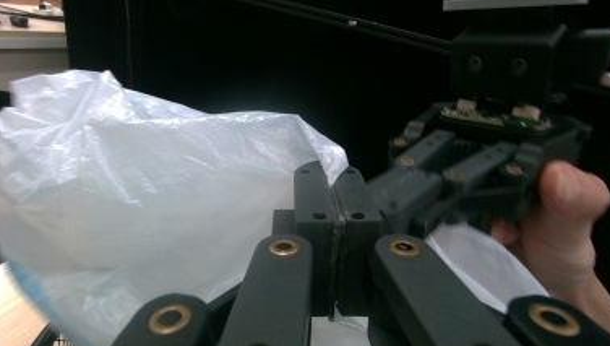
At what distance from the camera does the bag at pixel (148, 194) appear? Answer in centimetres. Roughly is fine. That's 10 cm.
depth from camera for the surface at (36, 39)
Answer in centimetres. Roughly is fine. Looks like 137 cm.
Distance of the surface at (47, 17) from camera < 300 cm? yes
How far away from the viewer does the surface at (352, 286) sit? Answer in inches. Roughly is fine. Approximately 3 in.
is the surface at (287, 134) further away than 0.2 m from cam no
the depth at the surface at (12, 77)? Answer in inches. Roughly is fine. Its depth is about 53 in.
